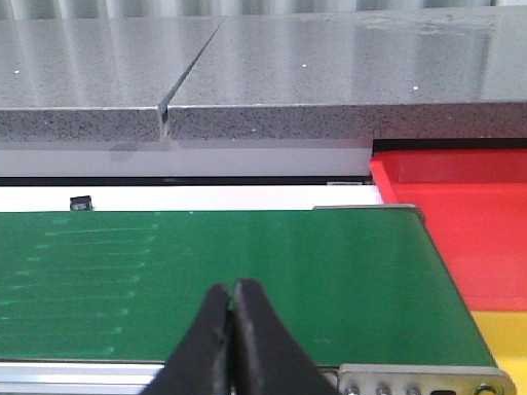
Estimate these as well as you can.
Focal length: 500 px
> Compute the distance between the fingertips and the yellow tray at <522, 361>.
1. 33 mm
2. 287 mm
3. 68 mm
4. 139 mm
2
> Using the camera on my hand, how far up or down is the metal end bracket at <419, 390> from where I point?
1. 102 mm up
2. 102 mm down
2
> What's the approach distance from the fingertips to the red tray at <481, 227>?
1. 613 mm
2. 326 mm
2
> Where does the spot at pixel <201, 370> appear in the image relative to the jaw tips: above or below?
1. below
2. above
1
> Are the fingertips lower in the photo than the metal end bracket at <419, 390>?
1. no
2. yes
1
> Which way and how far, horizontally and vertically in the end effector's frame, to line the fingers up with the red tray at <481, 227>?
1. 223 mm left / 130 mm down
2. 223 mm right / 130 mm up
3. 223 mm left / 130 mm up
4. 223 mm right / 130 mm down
4
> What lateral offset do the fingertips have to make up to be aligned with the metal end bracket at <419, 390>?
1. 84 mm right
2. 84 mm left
1
